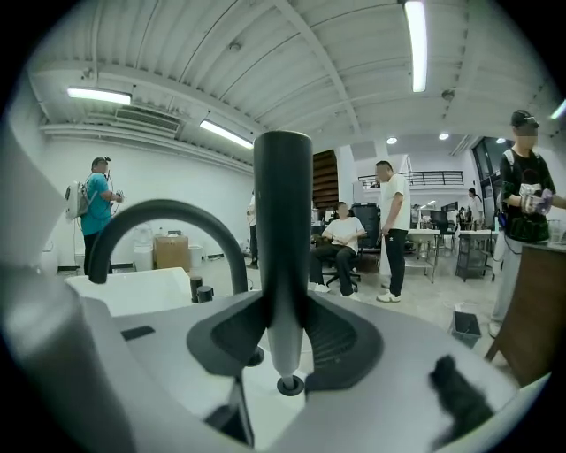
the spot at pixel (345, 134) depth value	236.9 centimeters
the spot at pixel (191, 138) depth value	247.2 centimeters
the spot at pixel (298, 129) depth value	253.8 centimeters
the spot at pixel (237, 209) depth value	381.3 centimeters
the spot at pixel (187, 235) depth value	270.7 centimeters
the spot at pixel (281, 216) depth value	6.3 centimeters
